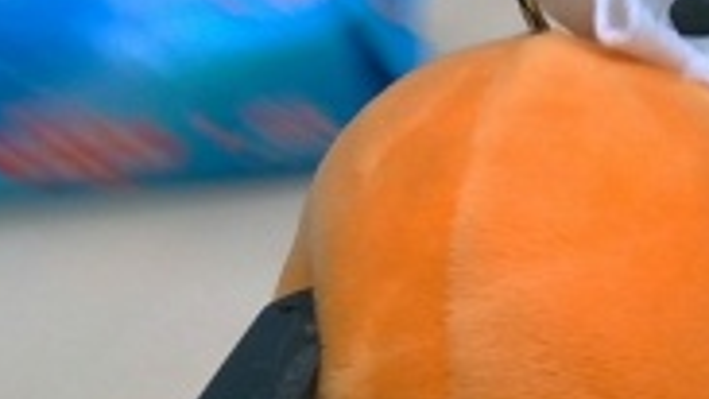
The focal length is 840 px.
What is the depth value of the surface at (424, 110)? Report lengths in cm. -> Around 10.0 cm.
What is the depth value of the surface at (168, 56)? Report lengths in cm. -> Around 26.8 cm.
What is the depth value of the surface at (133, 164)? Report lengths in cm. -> Around 28.9 cm.
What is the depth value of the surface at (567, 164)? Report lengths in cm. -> Around 8.5 cm.
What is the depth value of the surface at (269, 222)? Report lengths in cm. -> Around 28.1 cm.
